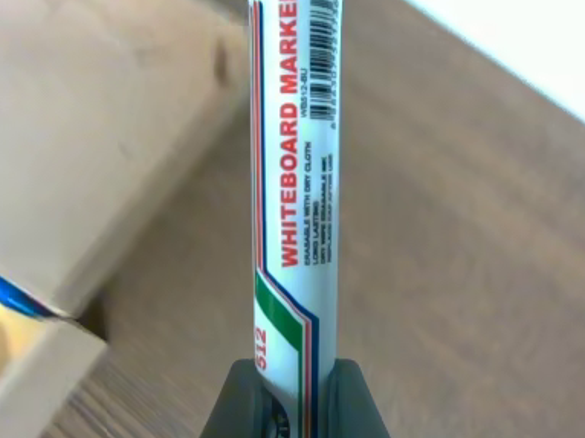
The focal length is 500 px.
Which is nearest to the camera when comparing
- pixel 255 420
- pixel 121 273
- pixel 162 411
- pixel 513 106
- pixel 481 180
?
pixel 255 420

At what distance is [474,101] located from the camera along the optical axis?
0.39 metres

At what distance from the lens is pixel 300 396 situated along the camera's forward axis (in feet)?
0.27

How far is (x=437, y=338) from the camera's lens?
323 mm

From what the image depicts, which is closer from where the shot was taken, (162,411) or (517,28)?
(162,411)

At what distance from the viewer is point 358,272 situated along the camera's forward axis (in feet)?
1.08

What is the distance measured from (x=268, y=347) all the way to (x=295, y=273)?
1.4 centimetres

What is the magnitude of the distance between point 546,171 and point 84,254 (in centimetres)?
33.7

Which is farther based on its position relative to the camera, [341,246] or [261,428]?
[341,246]

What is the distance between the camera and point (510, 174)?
0.38 metres

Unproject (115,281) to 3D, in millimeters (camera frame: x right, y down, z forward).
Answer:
(-108, 38, 304)

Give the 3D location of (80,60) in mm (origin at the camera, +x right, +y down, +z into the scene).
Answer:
(-103, -77, 239)

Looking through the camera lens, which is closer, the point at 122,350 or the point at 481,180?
the point at 122,350

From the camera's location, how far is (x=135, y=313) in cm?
30.0

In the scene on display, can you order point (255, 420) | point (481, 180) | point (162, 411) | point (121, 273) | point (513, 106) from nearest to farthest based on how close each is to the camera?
point (255, 420)
point (162, 411)
point (121, 273)
point (481, 180)
point (513, 106)

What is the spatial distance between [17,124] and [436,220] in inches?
10.41

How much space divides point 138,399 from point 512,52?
38.5 cm

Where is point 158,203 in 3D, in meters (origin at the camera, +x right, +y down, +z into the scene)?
(-0.060, -0.007, 0.221)

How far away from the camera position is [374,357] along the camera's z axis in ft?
1.03

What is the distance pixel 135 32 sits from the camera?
247 mm

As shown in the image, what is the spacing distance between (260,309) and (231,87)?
0.584ft

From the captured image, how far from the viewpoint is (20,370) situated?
189 mm

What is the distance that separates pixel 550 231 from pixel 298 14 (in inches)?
13.73
